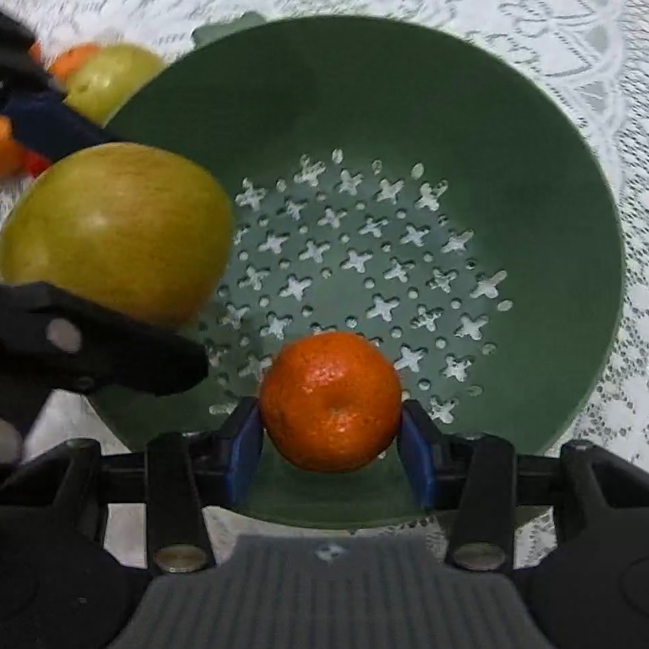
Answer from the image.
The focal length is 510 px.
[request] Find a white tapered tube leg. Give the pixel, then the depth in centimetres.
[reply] There isn't a white tapered tube leg in this view.
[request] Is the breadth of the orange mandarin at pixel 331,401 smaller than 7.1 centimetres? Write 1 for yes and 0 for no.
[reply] 1
